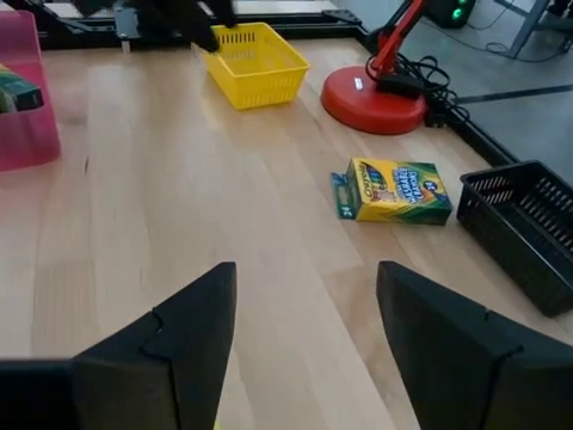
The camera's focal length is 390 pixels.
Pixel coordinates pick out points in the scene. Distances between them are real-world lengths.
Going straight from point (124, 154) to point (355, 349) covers 0.315 metres.
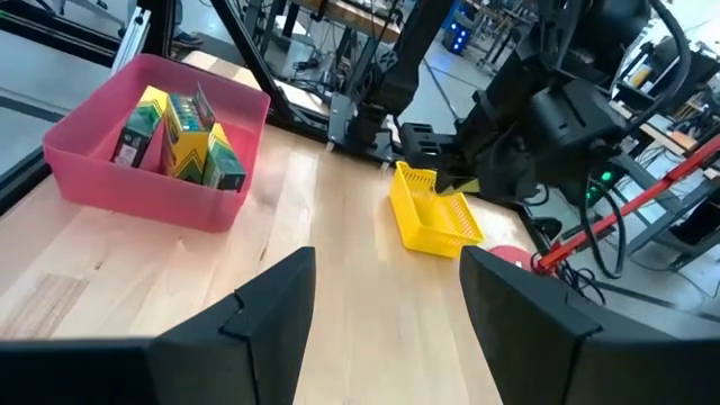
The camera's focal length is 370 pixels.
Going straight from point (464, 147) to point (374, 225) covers 0.181 metres.
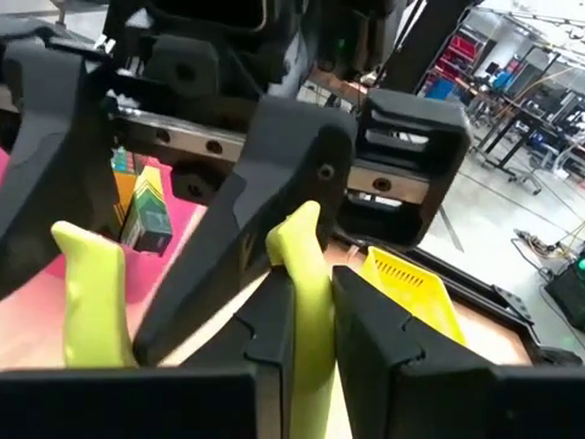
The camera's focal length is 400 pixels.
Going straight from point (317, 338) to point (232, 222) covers 0.037 metres.
